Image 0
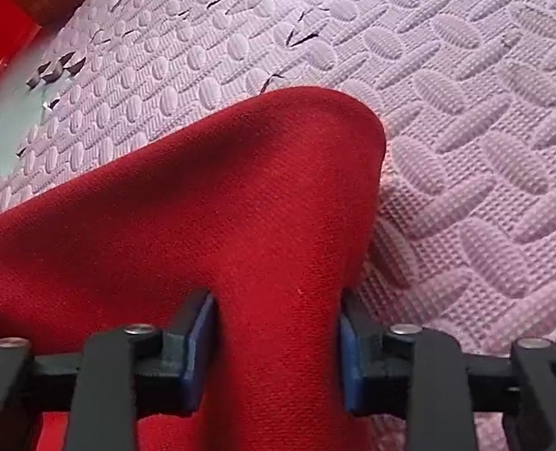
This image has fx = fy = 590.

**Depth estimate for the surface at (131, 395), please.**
Around 7.5 centimetres.

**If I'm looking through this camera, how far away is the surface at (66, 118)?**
Around 45.3 centimetres.

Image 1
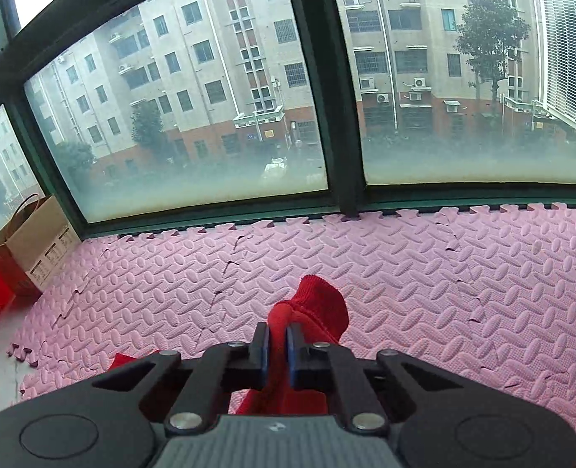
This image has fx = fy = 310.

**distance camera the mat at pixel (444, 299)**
Around 29.7 centimetres.

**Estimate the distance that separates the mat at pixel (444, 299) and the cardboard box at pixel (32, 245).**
Around 69.6 centimetres.

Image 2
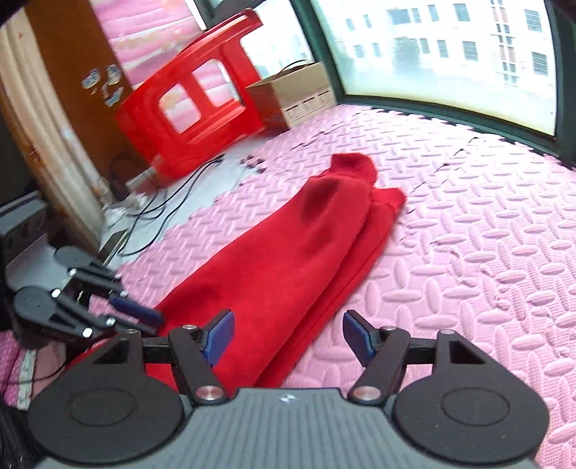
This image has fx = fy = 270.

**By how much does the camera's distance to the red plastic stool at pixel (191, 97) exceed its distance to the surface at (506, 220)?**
Around 65.7 centimetres.

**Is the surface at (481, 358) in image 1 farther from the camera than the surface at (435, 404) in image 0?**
Yes.

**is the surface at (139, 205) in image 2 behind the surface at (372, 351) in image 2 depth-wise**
Yes.

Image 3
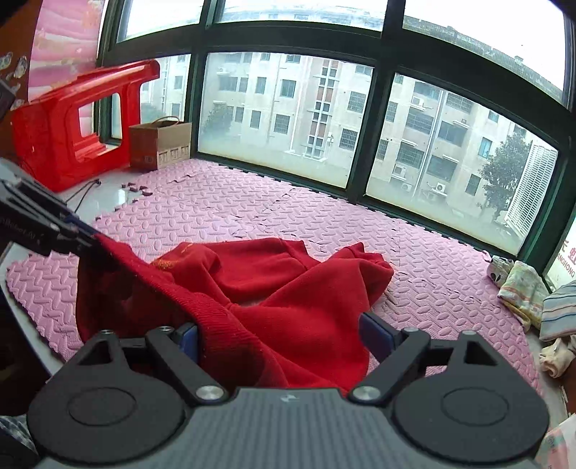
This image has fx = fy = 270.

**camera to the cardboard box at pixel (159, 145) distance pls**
Around 71.4 centimetres.

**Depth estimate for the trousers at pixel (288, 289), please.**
Around 33.5 centimetres.

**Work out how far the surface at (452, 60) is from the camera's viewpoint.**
Around 45.2 centimetres.

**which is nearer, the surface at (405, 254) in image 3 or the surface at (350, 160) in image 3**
The surface at (405, 254) in image 3.

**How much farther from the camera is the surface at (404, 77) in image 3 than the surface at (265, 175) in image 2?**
8.9 centimetres.

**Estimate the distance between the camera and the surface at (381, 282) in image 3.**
Around 37.5 centimetres.

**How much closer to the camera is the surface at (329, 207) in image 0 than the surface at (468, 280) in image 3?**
34.4 centimetres.

